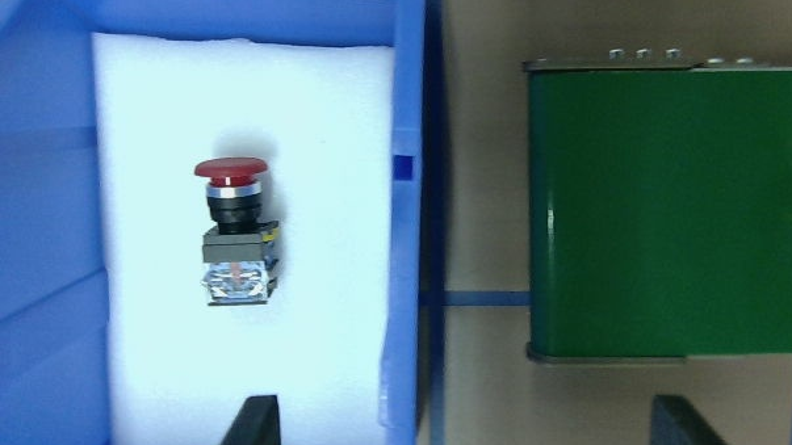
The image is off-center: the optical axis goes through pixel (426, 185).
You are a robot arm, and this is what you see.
Please determine the vector pointing from the gripper's fingertips to the red button, with components in metres along the camera axes (x right, y down, z forward).
[-0.121, -0.065, 0.171]
